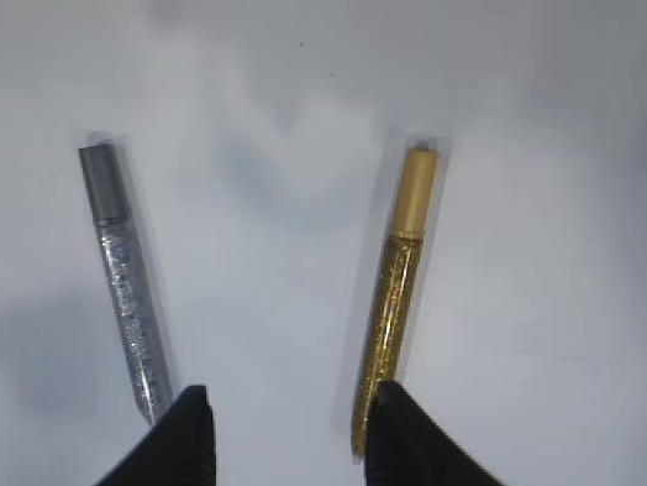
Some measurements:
If x runs from the photo's left edge rightward, is the gold glitter glue tube at column 401, row 254's x minus the silver glitter glue tube at column 126, row 278's x negative?
Answer: no
Is the x-value of the gold glitter glue tube at column 401, row 254 larger than that of the silver glitter glue tube at column 126, row 278 in the image?
Answer: yes
